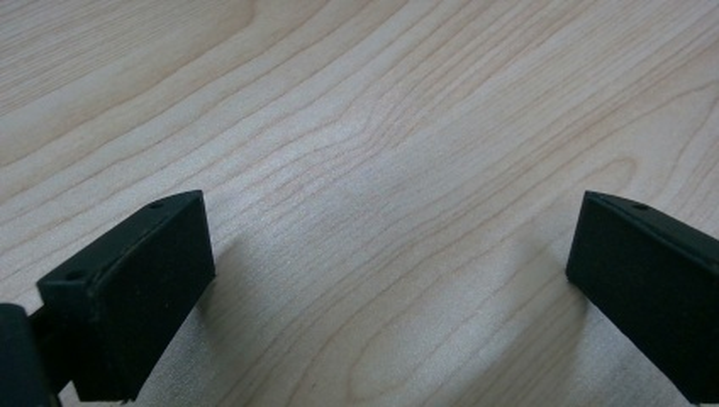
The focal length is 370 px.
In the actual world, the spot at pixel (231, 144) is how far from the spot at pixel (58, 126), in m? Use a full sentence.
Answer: The spot at pixel (231, 144) and the spot at pixel (58, 126) sit about 0.056 m from each other.
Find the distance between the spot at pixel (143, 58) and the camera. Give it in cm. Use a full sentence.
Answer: The spot at pixel (143, 58) appears at a camera distance of 12.6 cm.
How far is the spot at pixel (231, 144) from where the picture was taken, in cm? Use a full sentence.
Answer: In this image, the depth of the spot at pixel (231, 144) is roughly 11.2 cm.
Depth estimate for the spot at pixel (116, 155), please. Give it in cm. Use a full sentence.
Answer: From the viewpoint of this photo, the spot at pixel (116, 155) is 11.1 cm away.
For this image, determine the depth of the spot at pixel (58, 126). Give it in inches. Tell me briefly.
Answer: The spot at pixel (58, 126) sits 4.5 in from the camera.
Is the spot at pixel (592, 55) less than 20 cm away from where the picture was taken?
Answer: Yep.
